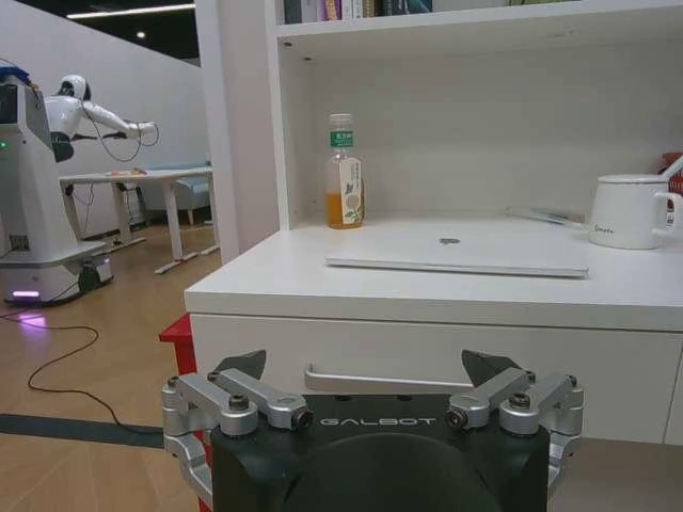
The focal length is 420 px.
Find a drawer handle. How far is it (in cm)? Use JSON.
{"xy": [318, 381], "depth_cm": 40.3}
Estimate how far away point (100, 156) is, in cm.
396.0
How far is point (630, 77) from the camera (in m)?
0.769
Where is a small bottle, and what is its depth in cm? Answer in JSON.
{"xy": [345, 200], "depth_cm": 70.2}
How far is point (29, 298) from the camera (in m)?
2.365
